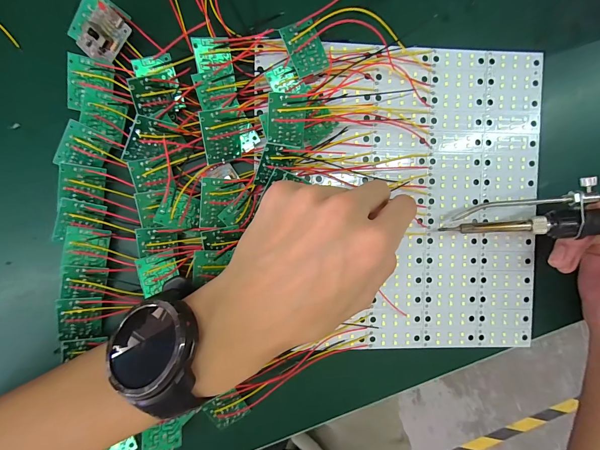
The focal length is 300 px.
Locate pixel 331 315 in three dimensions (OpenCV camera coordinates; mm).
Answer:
(17, 49, 163)

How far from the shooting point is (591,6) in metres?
0.240

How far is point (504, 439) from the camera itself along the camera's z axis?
107.1 cm

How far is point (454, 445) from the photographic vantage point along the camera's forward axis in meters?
1.051

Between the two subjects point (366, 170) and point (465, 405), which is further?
point (465, 405)

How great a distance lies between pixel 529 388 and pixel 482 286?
3.775 feet

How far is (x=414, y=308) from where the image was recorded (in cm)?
24.4

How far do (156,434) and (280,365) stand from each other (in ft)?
0.325

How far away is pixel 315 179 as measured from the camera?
23.3 centimetres

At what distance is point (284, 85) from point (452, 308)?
0.218 m

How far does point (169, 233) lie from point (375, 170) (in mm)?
162

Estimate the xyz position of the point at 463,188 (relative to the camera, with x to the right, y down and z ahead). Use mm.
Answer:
(132, -30, 242)

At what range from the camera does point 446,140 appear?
9.42 inches

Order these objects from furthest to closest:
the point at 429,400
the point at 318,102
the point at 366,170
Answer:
the point at 429,400 > the point at 366,170 > the point at 318,102

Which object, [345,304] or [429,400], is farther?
[429,400]

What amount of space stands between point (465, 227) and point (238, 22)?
22.9 cm

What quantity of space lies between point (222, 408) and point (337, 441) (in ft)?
0.728

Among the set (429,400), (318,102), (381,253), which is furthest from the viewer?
(429,400)

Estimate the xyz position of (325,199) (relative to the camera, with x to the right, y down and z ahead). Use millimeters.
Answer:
(13, -13, 158)

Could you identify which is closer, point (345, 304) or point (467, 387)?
point (345, 304)

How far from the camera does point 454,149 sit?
24.0 cm

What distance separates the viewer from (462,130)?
0.783ft

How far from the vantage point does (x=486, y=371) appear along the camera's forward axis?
3.462 feet
